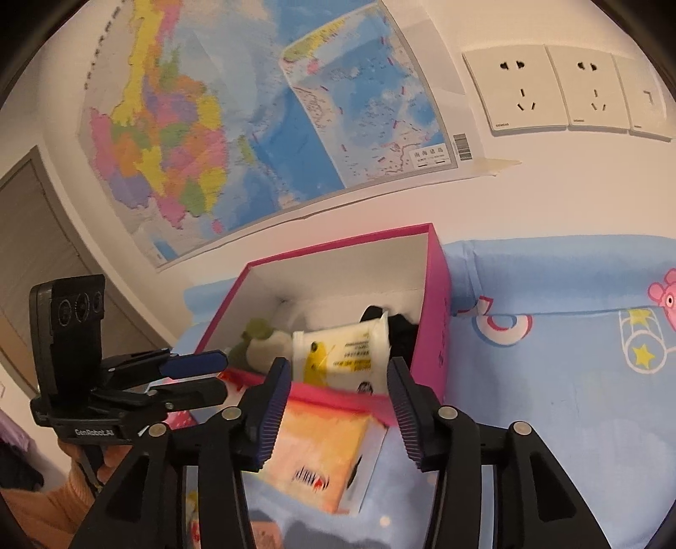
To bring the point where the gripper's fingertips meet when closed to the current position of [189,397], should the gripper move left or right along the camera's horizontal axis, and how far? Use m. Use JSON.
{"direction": "left", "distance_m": 0.090}

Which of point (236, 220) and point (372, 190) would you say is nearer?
point (372, 190)

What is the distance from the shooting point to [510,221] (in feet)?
0.757

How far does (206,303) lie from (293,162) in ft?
1.480

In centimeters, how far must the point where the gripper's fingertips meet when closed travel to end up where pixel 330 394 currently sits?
5.9

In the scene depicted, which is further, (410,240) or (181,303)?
(181,303)

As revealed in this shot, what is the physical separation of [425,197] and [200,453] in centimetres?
28.7

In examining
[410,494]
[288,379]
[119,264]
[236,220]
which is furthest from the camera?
[119,264]

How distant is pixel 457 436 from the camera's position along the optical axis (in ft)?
0.205

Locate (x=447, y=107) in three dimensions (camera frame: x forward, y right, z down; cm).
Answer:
(17.8, 10.0, -17.5)

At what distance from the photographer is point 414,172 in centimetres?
24.3

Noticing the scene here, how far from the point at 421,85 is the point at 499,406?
297 millimetres

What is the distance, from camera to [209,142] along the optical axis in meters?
0.295

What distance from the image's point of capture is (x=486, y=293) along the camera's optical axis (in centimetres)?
27.3

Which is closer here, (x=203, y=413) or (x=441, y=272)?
(x=441, y=272)

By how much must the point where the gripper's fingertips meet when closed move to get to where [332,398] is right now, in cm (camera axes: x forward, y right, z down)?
(5.4, -0.7, 3.9)

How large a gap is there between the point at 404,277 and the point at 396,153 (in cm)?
14.4

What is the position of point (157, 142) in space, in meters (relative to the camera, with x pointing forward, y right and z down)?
(0.321, -0.329, -0.279)

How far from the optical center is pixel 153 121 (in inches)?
11.30

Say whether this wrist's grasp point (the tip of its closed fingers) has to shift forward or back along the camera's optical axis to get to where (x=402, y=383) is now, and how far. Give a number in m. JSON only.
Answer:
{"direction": "back", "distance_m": 0.034}

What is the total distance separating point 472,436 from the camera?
61mm

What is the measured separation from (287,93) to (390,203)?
0.579 feet

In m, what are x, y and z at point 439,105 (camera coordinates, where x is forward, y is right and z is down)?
(0.179, 0.092, -0.178)

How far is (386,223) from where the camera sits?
0.999 ft

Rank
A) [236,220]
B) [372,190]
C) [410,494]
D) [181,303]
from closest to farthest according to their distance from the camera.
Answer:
[410,494] → [372,190] → [236,220] → [181,303]

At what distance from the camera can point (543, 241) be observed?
0.214 meters

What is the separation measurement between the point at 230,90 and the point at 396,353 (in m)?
0.357
